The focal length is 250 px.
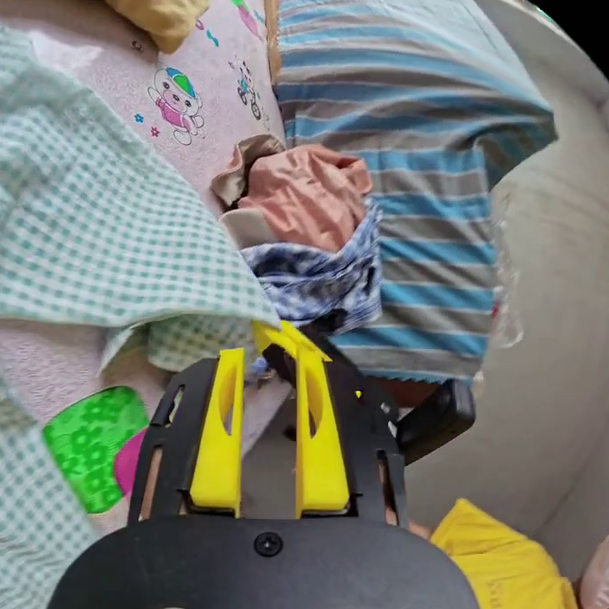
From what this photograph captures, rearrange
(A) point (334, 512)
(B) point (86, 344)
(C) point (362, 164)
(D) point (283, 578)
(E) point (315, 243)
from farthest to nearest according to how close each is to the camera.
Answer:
(C) point (362, 164)
(E) point (315, 243)
(B) point (86, 344)
(A) point (334, 512)
(D) point (283, 578)

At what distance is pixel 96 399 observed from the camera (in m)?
0.15

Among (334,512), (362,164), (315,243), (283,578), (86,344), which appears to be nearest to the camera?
(283,578)

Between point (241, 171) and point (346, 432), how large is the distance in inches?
17.25

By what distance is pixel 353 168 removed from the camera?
54.3 centimetres

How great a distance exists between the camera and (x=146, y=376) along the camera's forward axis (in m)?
0.21

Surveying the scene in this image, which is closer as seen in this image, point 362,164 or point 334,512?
point 334,512

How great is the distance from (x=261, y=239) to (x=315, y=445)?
312 mm

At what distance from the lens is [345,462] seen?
6.6 centimetres

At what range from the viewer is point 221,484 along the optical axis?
5.3 centimetres

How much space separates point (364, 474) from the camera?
6.2 cm

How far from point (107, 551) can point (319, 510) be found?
0.06m

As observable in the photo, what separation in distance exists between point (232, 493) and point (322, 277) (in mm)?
336

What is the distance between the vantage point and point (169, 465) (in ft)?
0.18

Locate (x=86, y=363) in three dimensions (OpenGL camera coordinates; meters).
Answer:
(-0.184, -0.042, -0.154)

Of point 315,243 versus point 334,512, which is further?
point 315,243

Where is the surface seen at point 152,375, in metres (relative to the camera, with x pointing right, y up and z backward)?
(-0.159, -0.070, -0.221)

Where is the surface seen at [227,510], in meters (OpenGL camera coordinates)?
(-0.019, -0.054, -0.049)

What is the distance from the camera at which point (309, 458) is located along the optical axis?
66mm

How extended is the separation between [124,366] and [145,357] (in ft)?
0.09

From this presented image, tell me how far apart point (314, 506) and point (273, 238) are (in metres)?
0.34

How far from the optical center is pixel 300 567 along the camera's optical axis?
1.27 inches
